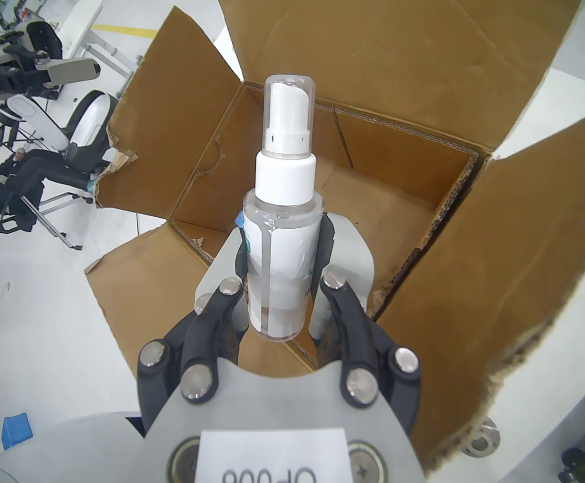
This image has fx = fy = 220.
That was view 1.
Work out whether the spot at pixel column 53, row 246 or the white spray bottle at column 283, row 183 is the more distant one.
spot at pixel column 53, row 246
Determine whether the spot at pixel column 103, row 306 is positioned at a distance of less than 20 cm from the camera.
No
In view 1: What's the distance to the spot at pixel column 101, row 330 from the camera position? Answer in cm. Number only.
166.8
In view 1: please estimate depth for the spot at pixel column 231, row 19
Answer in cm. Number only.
23.4
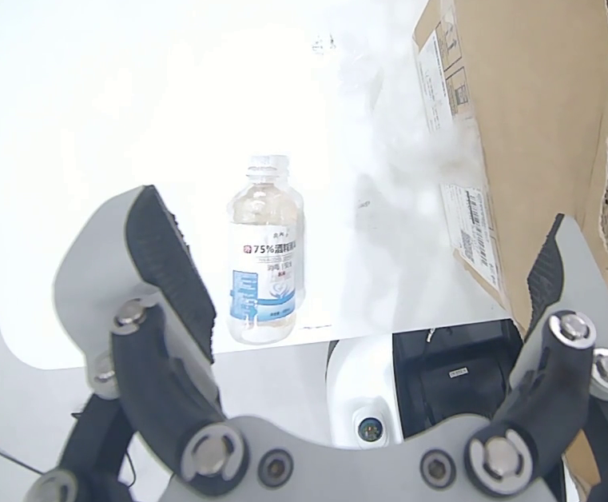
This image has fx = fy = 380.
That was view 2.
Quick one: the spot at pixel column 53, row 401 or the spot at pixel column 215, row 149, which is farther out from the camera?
spot at pixel column 53, row 401
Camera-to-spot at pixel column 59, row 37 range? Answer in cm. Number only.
38.5
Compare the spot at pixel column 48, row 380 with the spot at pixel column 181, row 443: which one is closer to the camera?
spot at pixel column 181, row 443
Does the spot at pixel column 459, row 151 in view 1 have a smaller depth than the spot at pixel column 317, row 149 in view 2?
Yes
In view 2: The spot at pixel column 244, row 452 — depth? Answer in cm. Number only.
6.5
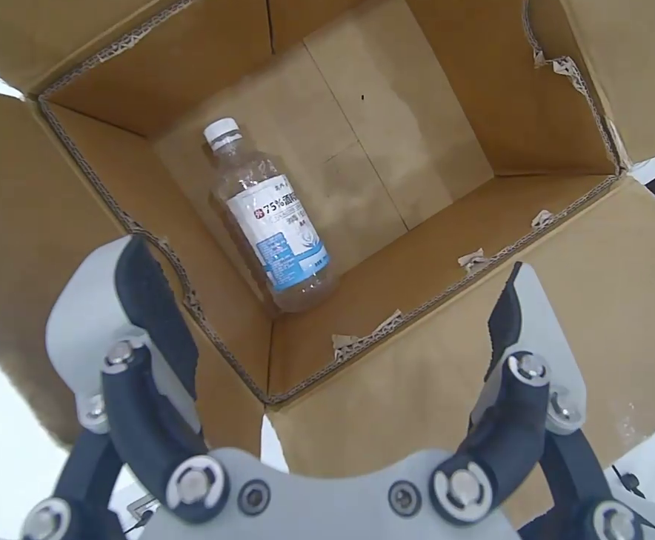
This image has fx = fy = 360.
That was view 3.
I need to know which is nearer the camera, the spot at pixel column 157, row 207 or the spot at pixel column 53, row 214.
spot at pixel column 53, row 214
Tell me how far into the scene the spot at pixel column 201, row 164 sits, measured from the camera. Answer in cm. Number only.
34.0
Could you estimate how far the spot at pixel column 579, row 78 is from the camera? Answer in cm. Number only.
21.7
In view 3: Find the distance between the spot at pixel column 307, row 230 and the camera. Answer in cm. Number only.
32.0
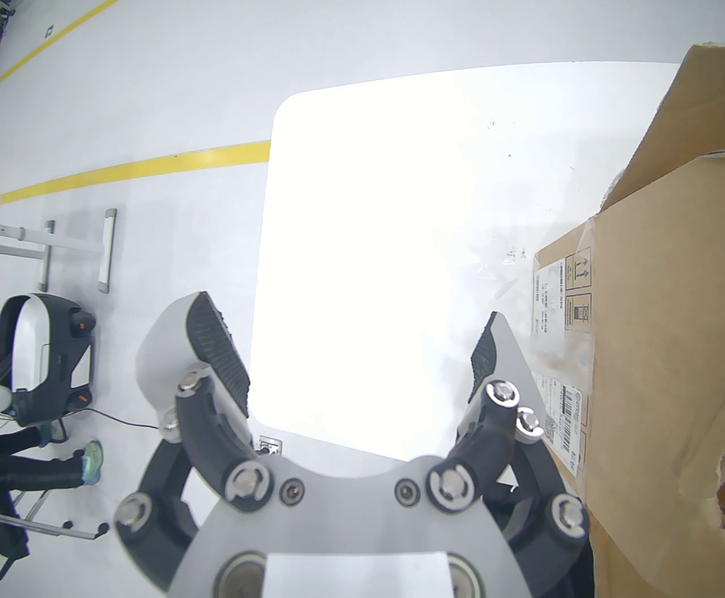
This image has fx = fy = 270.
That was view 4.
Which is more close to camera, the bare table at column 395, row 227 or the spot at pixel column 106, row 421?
bare table at column 395, row 227
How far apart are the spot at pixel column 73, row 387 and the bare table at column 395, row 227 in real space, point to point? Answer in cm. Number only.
193.9
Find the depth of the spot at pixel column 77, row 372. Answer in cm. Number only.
138.3
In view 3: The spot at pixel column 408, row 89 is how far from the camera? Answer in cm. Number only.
34.8
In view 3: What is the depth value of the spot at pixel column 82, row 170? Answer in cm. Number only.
19.3
